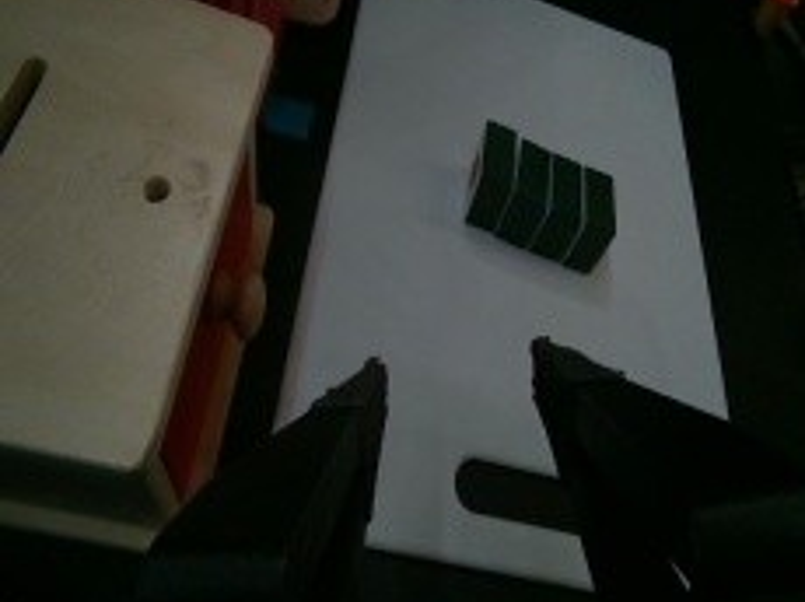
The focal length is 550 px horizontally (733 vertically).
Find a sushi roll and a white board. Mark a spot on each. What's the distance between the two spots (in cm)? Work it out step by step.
Sushi roll: at (540, 190), depth ≈ 33.2 cm
White board: at (421, 295), depth ≈ 32.3 cm
Offset across the image ≈ 8.6 cm
Depth offset = 33.2 − 32.3 = 0.9 cm
Straight-line distance = √(offset across the image² + depth offset²) = √(8.6² + 0.9²) = 8.6 cm
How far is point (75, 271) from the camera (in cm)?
16.7
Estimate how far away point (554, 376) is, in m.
0.128
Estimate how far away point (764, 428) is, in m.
0.359
